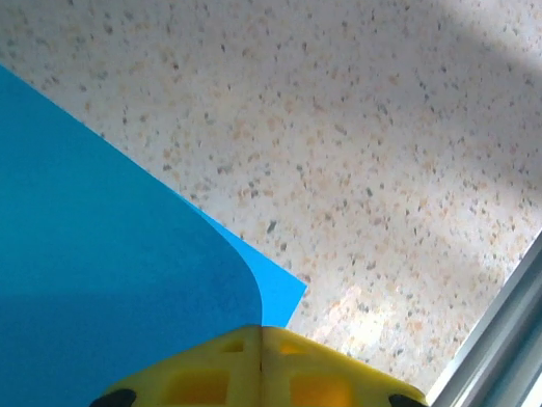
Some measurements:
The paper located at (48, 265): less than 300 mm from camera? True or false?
True
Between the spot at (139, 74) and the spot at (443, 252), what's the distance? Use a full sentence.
The distance separating the spot at (139, 74) and the spot at (443, 252) is roughly 151 mm.
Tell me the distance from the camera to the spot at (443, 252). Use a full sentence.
From where the picture was taken, the spot at (443, 252) is about 186 mm away.
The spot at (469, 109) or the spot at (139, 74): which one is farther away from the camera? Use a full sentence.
From the camera's viewpoint, the farther of the spot at (469, 109) and the spot at (139, 74) is the spot at (469, 109).
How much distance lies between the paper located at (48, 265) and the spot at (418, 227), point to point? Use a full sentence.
Measured point to point, the paper located at (48, 265) and the spot at (418, 227) are 149 mm apart.
